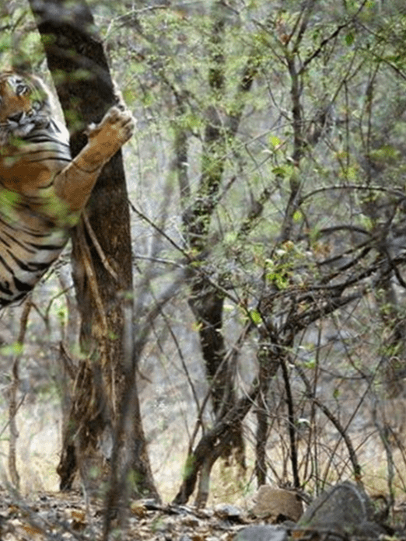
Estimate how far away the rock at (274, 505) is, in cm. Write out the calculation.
Edge pixels: (252, 507), (303, 507)
True size ≈ 21.6 cm
Apparent size = 303 - 252 = 51 px
Focal length ≈ 2600 px
Distance = focal length · true size / apparent size = 2600 · 21.6 / 51 = 1101.2 cm
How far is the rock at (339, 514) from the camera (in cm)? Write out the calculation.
Edge pixels: (295, 529), (382, 530)
True size ≈ 29.3 cm
Apparent size = √((382 - 295)² + (530 - 529)²) = 87 px
Distance = focal length · true size / apparent size = 2600 · 29.3 / 87 = 875.6 cm
